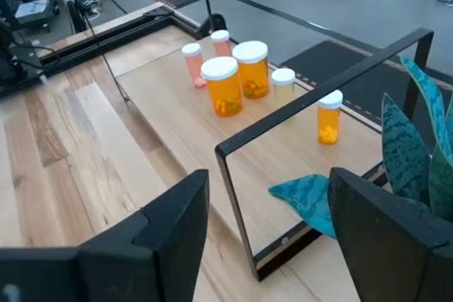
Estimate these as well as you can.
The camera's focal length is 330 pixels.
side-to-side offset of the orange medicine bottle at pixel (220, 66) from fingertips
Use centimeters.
left by 3.4
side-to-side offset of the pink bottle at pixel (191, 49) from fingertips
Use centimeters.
left by 7.8
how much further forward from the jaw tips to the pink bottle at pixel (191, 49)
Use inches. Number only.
14.3
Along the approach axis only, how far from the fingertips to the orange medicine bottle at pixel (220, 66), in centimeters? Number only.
29.8
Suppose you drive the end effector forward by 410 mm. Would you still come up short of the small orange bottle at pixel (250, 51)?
no
